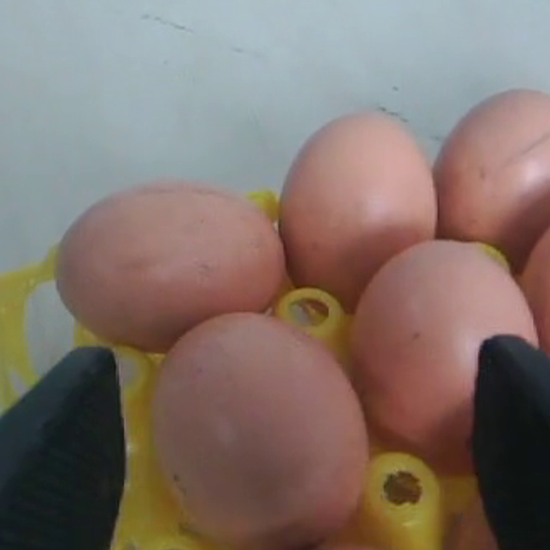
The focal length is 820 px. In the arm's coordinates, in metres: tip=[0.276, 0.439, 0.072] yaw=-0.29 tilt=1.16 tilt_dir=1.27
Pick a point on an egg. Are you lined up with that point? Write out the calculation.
Egg: pixel (255, 431)
Spot straight below the gripper: (283, 534)
Error right in the image ≈ -0.006 m
Error up in the image ≈ 0.016 m
Image right, in the arm's axes = (cos(yaw), sin(yaw)) = (cos(-0.29), sin(-0.29)) = (0.958, -0.286)
Image up, in the arm's axes = (-sin(yaw), cos(yaw)) = (0.286, 0.958)
Move = error right · image right + error up · image up = -0.006 · (0.958, -0.286) + 0.016 · (0.286, 0.958) = (-0.001, 0.017) m
New position = tip + move = (0.276, 0.439) + (-0.001, 0.017) = (0.275, 0.456) m
Length of the move = √((-0.001)² + 0.017²) = 0.017 m
Lined up (within 0.02 m)? 0.017 < 0.02, so yes
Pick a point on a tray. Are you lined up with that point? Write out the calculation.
Tray: pixel (22, 306)
Spot straight below the gripper: (283, 534)
Error right in the image ≈ -0.068 m
Error up in the image ≈ 0.070 m
Image right, in the arm's axes = (cos(yaw), sin(yaw)) = (cos(-0.29), sin(-0.29)) = (0.958, -0.286)
Image up, in the arm's axes = (-sin(yaw), cos(yaw)) = (0.286, 0.958)
Move = error right · image right + error up · image up = -0.068 · (0.958, -0.286) + 0.070 · (0.286, 0.958) = (-0.045, 0.087) m
New position = tip + move = (0.276, 0.439) + (-0.045, 0.087) = (0.231, 0.526) m
Length of the move = √((-0.045)² + 0.087²) = 0.098 m
Lined up (within 0.02 m)? 0.098 ≥ 0.02, so no
